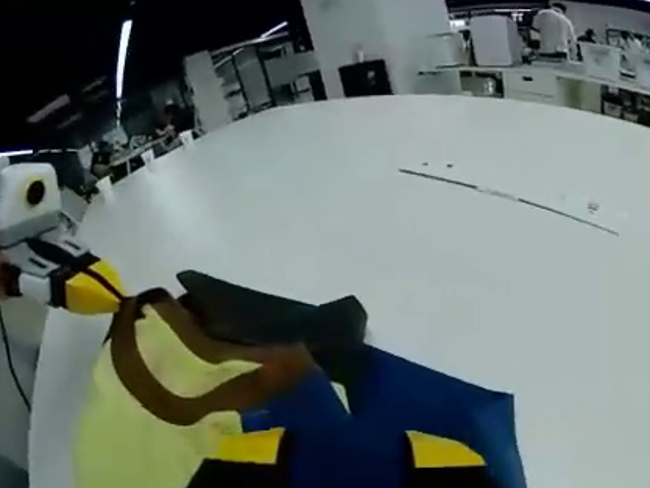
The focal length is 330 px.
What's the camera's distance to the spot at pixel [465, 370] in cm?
16.6
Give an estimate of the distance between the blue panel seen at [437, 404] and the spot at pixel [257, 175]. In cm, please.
54.3
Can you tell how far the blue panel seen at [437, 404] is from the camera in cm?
14.5
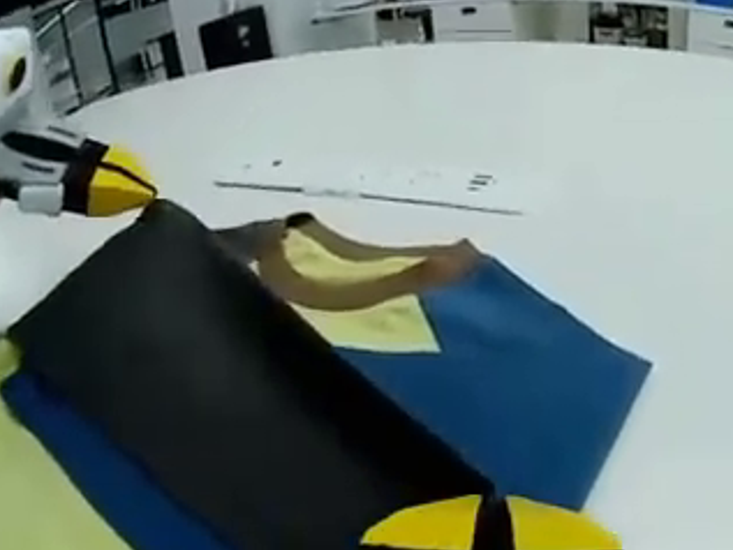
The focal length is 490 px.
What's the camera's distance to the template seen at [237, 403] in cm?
19.0
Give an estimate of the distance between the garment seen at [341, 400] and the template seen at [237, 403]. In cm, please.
4.7
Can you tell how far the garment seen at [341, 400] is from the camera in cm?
17.3
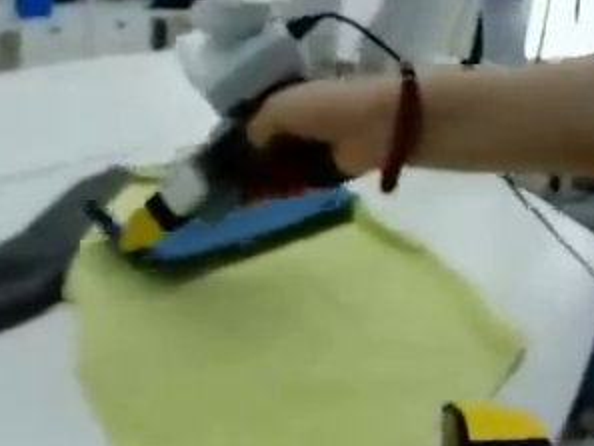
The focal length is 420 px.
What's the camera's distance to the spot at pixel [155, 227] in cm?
27.3
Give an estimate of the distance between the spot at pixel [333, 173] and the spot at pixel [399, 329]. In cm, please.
14.5
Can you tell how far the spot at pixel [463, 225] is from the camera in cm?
50.5
